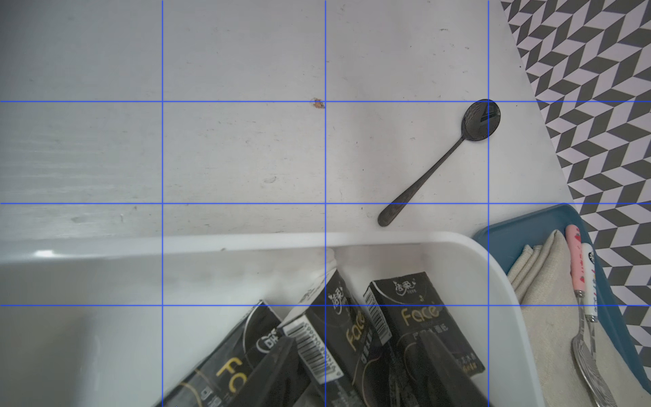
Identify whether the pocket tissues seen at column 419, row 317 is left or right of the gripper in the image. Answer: Right
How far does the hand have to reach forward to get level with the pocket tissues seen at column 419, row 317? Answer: 20 millimeters
